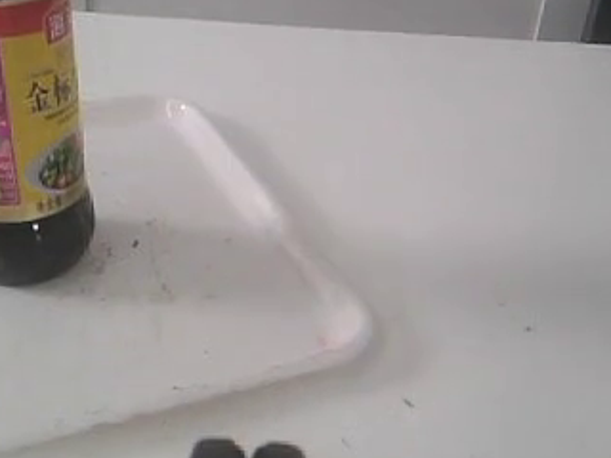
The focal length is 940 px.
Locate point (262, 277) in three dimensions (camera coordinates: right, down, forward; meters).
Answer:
(-0.020, 0.023, 0.434)

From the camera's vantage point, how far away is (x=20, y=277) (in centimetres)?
40.2

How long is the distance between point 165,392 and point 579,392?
0.552ft

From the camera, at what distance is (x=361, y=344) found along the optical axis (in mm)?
396

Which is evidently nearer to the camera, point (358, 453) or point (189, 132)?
point (358, 453)

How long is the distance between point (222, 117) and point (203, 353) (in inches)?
8.75

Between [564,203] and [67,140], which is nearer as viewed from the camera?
[67,140]

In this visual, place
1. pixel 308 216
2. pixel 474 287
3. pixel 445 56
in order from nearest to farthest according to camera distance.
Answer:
pixel 474 287, pixel 308 216, pixel 445 56

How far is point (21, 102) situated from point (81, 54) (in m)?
0.298

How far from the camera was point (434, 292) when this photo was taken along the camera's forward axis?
43.8cm

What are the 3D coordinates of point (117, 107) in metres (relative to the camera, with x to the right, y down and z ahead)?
(-0.112, -0.072, 0.557)

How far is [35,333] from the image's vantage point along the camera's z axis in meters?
0.387

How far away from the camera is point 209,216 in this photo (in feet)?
1.558

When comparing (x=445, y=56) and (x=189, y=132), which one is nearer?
(x=189, y=132)

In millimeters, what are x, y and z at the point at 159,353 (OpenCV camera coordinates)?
(-60, 52, 383)

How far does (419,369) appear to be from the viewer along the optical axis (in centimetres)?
39.2

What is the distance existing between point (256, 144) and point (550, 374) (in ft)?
0.748

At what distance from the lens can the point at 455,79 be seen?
649 mm

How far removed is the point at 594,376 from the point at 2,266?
25.3 centimetres

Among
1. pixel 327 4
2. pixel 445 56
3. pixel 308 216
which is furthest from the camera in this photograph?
pixel 327 4

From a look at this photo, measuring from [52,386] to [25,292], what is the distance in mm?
62

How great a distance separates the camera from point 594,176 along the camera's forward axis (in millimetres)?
547

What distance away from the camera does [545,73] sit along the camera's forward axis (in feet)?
2.186
